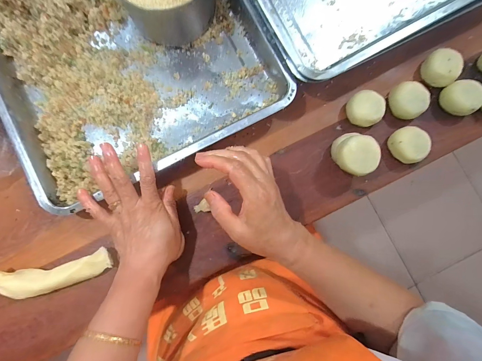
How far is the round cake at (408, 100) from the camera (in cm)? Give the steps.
Edge pixels: (387, 100), (430, 100)
Real size: about 6.5 cm
Size in the image = 430 - 387 = 43 px
Focal length: about 260 px
Distance = focal length * real size / size in the image = 260 * 6.5 / 43 = 39.3 cm
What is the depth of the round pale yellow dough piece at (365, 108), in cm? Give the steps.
Edge pixels: (345, 108), (386, 108)
Real size: about 6.1 cm
Size in the image = 386 - 345 = 41 px
Distance = focal length * real size / size in the image = 260 * 6.1 / 41 = 38.7 cm
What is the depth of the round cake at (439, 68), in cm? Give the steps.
Edge pixels: (420, 67), (463, 67)
Real size: about 6.6 cm
Size in the image = 463 - 420 = 43 px
Distance = focal length * real size / size in the image = 260 * 6.6 / 43 = 39.9 cm
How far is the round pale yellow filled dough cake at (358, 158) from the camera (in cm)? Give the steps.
Edge pixels: (335, 155), (381, 155)
Real size: about 6.3 cm
Size in the image = 381 - 335 = 46 px
Distance = focal length * real size / size in the image = 260 * 6.3 / 46 = 35.6 cm
